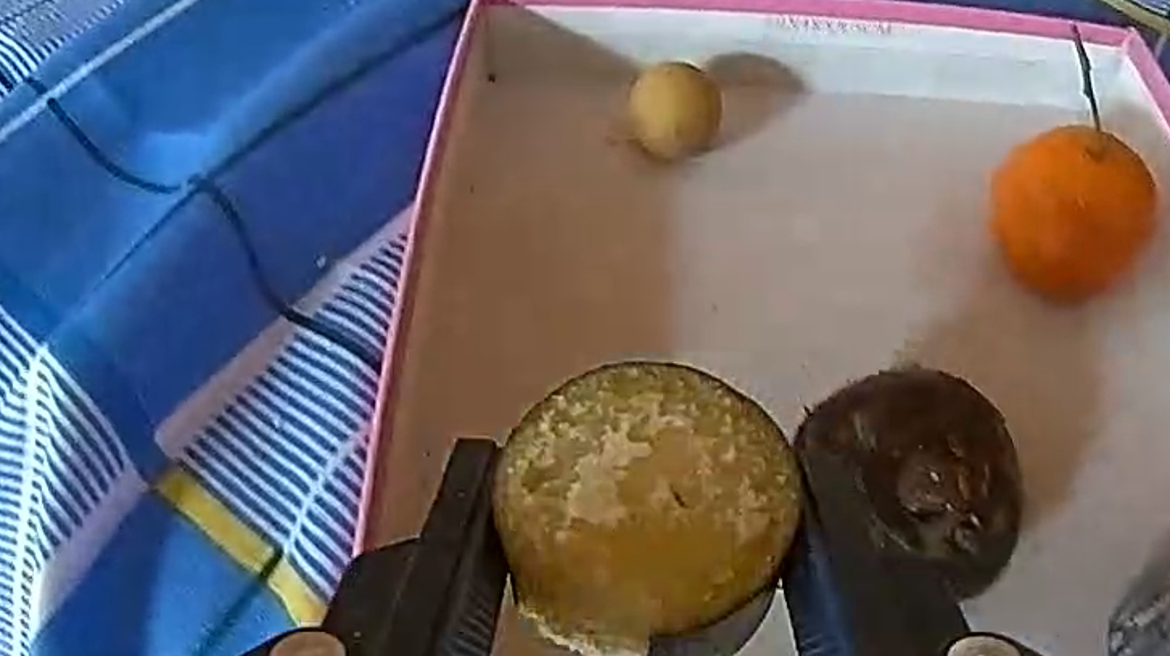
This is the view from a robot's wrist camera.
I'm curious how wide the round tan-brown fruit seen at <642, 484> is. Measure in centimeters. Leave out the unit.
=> 3.3
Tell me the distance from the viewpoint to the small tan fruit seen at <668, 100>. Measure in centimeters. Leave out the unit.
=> 23.9
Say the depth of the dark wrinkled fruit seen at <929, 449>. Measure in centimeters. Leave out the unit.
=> 16.7
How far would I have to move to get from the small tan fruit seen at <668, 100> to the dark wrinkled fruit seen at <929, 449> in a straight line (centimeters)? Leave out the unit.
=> 10.9
